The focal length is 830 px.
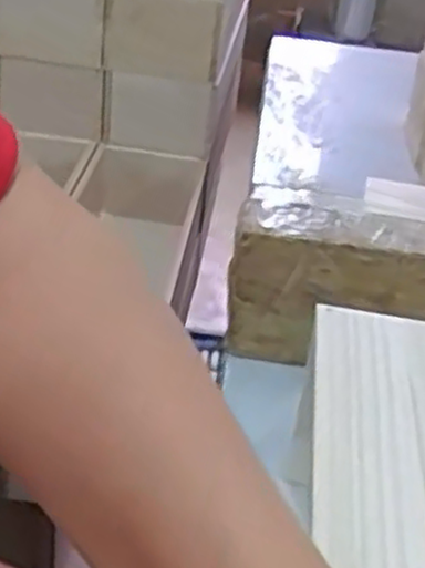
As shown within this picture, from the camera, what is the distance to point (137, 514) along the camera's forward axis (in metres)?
0.242

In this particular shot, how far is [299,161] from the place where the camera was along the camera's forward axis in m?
0.817

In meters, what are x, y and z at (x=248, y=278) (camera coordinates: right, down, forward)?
(0.022, -0.005, 0.532)

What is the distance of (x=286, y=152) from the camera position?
835 mm

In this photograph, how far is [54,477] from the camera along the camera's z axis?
26.6 centimetres

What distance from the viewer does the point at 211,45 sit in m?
0.848

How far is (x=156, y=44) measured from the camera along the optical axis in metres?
0.852

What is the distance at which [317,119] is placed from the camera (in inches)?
35.56

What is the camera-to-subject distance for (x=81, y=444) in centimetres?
25.7

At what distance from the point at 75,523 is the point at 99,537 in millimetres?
11

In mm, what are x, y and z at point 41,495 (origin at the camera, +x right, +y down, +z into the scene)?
(-54, 65, 272)

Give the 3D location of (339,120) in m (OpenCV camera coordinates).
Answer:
(0.143, -0.185, 0.922)

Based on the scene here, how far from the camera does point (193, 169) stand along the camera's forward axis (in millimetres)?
926

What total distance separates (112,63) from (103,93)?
1.56 inches
